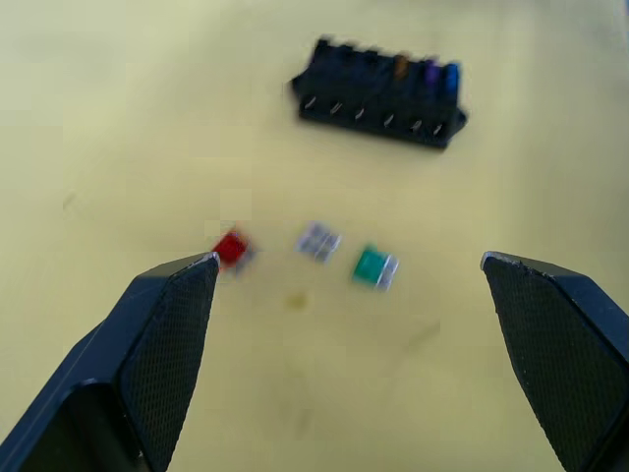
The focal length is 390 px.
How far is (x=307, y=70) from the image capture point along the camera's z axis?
0.226 metres

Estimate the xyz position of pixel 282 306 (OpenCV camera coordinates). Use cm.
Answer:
(-1.5, 3.4, 18.0)

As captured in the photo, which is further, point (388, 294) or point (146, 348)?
point (388, 294)

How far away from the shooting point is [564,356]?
69 mm

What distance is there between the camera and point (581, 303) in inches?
2.67

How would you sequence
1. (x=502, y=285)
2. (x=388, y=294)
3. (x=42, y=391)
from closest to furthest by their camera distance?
(x=42, y=391) → (x=502, y=285) → (x=388, y=294)

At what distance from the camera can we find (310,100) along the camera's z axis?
0.224 meters

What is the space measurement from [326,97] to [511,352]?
174 millimetres

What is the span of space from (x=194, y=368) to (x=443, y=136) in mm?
191

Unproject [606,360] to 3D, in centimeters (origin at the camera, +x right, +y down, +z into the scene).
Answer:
(4.6, 2.0, 6.0)

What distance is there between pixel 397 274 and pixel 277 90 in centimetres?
14.7

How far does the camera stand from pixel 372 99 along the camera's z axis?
21.8 centimetres

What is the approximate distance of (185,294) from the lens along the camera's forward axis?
78mm

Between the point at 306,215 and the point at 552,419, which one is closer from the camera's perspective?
the point at 552,419

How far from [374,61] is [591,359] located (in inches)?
8.13

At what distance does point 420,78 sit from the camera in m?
0.223

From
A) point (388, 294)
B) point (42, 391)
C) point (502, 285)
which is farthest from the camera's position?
point (388, 294)

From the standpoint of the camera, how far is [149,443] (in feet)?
0.207

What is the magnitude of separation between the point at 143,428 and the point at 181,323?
20mm

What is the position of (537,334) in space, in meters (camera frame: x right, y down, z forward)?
(0.045, 0.021, 0.078)

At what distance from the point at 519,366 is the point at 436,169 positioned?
0.523 ft

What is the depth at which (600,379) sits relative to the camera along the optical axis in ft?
0.198
